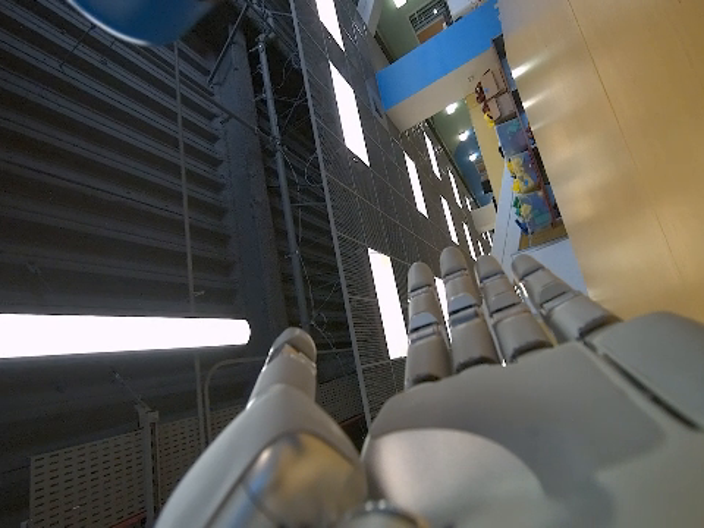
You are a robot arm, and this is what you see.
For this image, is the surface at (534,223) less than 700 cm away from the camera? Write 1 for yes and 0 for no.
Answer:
1
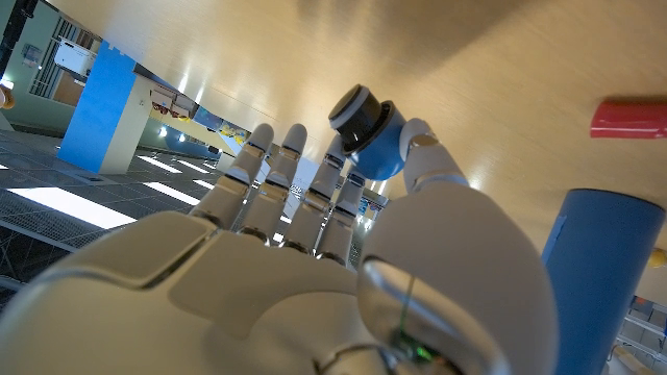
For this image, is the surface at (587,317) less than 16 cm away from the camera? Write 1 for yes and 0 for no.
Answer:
0
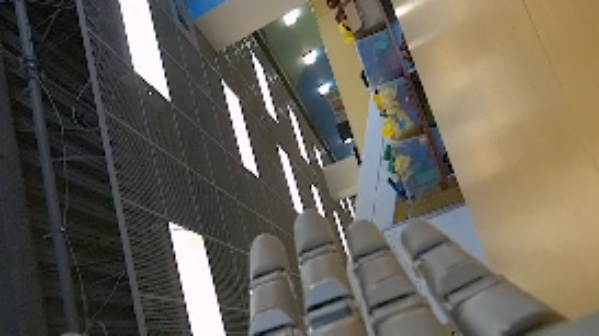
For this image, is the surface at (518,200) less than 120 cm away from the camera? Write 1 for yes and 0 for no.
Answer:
1
